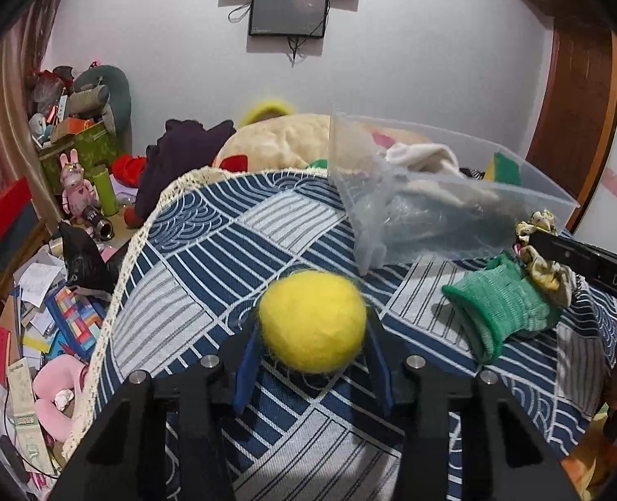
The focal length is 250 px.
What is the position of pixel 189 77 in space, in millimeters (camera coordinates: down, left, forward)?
(-974, 678, 1063)

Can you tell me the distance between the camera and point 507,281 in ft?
0.429

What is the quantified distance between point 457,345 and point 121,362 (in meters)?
0.205

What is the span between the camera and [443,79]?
3.912 ft

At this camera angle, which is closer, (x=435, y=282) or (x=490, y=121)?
(x=435, y=282)

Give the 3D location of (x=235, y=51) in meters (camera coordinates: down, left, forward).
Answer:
(-1.078, 0.404, 1.019)

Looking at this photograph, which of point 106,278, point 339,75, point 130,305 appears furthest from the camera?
point 339,75

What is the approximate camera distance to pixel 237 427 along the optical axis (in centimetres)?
9.5

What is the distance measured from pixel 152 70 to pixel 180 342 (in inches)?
63.27

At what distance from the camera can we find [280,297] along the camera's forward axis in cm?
10.0

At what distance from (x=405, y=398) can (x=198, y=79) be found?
1574mm

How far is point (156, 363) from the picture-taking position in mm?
114

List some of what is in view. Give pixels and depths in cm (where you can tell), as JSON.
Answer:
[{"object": "blue patterned tablecloth", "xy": [215, 247], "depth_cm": 18.9}, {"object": "yellow felt ball", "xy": [312, 322], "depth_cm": 9.1}, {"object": "scrunchie", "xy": [544, 268]}, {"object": "green knitted cloth", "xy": [502, 309], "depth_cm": 11.9}, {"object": "bin", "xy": [437, 215], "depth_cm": 14.2}, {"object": "large beige plush", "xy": [280, 141], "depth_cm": 60.3}]

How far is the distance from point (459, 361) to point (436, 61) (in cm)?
175.3

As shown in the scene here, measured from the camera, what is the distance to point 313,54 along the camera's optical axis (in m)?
1.088

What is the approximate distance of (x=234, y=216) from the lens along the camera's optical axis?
0.221 m

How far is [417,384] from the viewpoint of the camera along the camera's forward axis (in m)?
0.065

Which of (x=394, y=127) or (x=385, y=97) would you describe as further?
(x=385, y=97)
